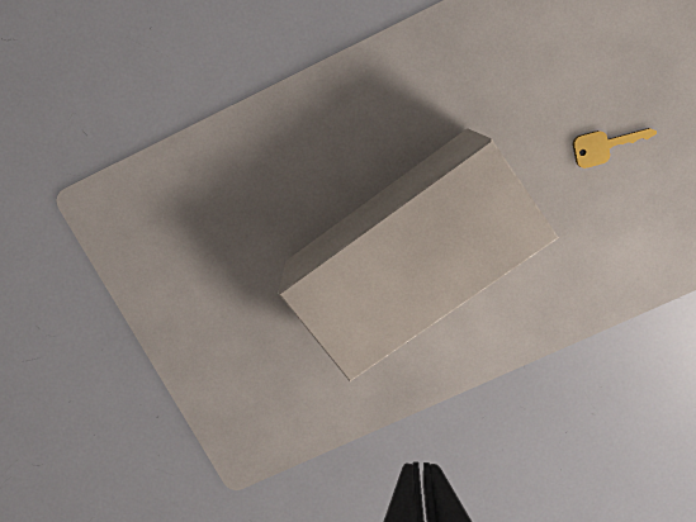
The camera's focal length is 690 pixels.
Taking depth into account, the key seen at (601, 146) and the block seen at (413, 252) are 139 mm apart.
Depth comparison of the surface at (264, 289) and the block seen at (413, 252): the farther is the surface at (264, 289).
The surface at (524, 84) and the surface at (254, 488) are 309 mm apart.
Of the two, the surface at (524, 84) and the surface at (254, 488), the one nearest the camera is the surface at (524, 84).
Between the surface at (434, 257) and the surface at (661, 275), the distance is 167 mm.
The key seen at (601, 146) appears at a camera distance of 399 mm.
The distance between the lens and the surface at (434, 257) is 352 mm.
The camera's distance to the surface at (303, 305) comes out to 357 mm.
